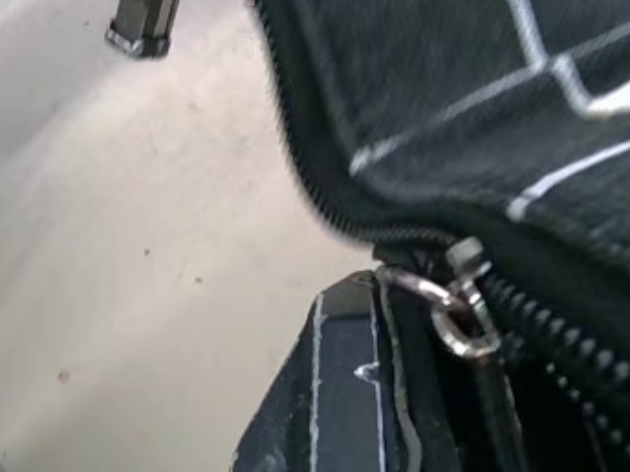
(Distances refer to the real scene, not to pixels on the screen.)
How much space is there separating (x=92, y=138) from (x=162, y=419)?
10.9 centimetres

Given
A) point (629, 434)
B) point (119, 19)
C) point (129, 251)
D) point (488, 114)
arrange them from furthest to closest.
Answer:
point (129, 251) → point (119, 19) → point (488, 114) → point (629, 434)

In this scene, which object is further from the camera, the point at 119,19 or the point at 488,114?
the point at 119,19

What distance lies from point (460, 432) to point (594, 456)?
0.011 metres

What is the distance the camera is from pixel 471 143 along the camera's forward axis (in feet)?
0.249

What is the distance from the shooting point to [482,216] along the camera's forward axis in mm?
65

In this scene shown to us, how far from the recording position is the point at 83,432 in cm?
20.4

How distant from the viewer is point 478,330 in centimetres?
6.7

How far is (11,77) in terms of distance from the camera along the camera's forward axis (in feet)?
0.965

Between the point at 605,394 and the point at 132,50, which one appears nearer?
the point at 605,394

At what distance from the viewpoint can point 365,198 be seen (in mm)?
75

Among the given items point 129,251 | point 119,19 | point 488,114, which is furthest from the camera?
point 129,251

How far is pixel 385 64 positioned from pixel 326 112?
0.034 ft

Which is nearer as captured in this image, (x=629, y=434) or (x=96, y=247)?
(x=629, y=434)

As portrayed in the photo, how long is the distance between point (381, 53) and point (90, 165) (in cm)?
18.3

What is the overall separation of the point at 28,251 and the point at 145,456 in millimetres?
96

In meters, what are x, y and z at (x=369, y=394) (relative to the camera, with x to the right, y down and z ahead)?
(0.005, 0.014, 0.064)

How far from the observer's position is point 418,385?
6.6 centimetres

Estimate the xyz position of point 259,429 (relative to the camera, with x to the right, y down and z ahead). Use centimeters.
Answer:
(-0.5, 1.7, 6.6)

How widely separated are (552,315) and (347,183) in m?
0.026

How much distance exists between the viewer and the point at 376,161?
0.076m

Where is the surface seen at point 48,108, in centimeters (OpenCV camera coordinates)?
(-10.0, -4.8, 27.1)

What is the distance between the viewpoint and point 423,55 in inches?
3.33
